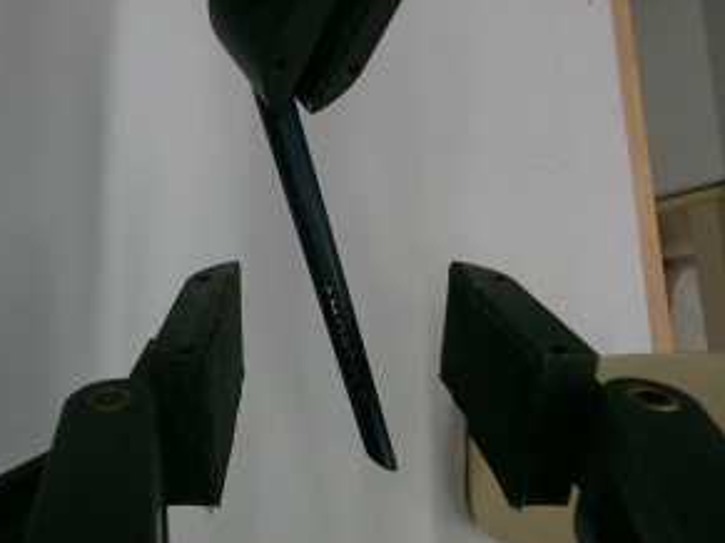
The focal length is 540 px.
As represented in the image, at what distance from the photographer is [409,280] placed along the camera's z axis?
25.5cm

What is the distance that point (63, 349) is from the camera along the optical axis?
149mm

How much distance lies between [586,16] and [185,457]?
479 mm

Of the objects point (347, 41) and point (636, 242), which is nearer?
point (347, 41)

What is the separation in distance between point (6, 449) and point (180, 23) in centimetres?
15.6

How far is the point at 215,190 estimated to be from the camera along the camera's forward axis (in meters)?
0.193

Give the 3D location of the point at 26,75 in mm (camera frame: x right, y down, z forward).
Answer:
(-103, -60, 154)

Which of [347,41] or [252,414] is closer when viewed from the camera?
[347,41]

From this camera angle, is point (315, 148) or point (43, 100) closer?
point (43, 100)

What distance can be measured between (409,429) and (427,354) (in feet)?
0.116

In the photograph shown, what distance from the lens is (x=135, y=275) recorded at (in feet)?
0.550

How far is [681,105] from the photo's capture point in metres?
1.422

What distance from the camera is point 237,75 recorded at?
8.23 inches

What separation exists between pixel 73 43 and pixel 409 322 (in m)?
0.172

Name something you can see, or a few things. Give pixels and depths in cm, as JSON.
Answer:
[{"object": "pencil", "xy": [332, 312], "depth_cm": 10.8}]

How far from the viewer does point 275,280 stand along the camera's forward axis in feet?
0.671

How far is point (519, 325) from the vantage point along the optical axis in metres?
0.078

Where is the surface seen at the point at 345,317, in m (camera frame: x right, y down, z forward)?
(-0.004, 0.009, 0.108)
